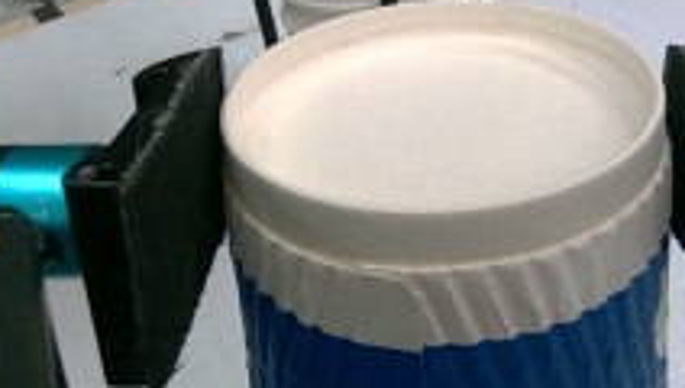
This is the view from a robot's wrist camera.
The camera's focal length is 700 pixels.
**How far back from the lens is the spot at pixel x=508, y=176? Use inches. Number only.**
3.3

**Of the spot at pixel x=305, y=211 and the spot at pixel x=195, y=354, which has the smaller depth?**
spot at pixel x=305, y=211

**Does the spot at pixel x=625, y=72 lie beyond 8.2 inches of the camera?**
no

**How far off is the spot at pixel x=182, y=198 from whoever took this picture? Use inches. Number only.**
3.5

**What is the distance between the camera and the spot at pixel x=231, y=192? Use inches. Number only.**
3.6

**need distance the spot at pixel x=182, y=198 to the spot at pixel x=231, y=192
Use inches. Number only.**
0.3

